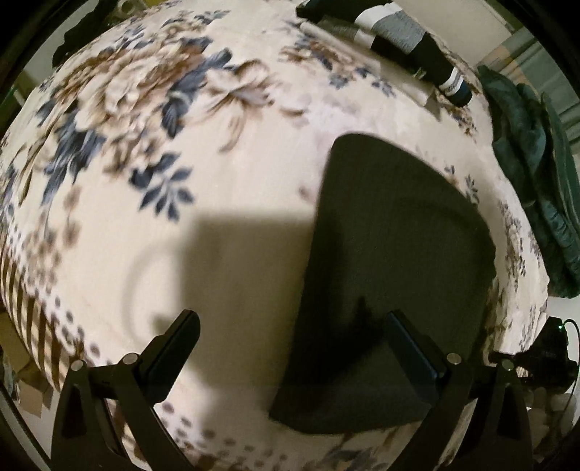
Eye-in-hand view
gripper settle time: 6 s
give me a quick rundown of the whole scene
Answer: Fisheye view of a floral-patterned cover with a dark, partly folded piece of fabric lying on it. Black gripper fingers come in from the bottom, and there's a striped dark item at the top plus green fabric on the right. A shadow falls across the cover left of the dark fabric.
What's the depth to point 123,230?
Answer: 0.143 m
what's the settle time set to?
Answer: 6 s
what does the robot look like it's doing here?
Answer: It seems to be handling or folding a piece of cloth on a bed-like surface.
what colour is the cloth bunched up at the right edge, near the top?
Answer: dark green
From the camera, how far is the floral blanket near 152,108?
Answer: 0.166 m
